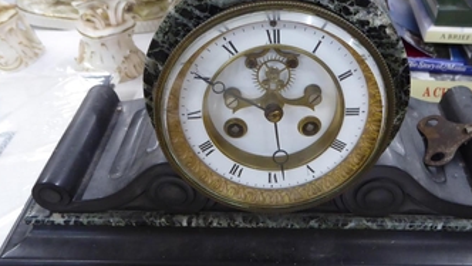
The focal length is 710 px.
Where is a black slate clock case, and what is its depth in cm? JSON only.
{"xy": [283, 256], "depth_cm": 50.9}
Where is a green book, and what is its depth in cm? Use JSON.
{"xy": [464, 13], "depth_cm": 65.3}
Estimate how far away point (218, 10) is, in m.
0.442
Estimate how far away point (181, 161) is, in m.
0.485
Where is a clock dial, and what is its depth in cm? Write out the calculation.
Location: (273, 107)
Endpoints: (157, 127), (384, 90)
Apparent size = sqrt((384 - 157)^2 + (127 - 90)^2) = 230 px
Physical size: about 15.6 cm
Depth = focal length * physical size / apparent size = 710 * 15.6 / 230 = 48.2 cm
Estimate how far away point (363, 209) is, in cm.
50.8
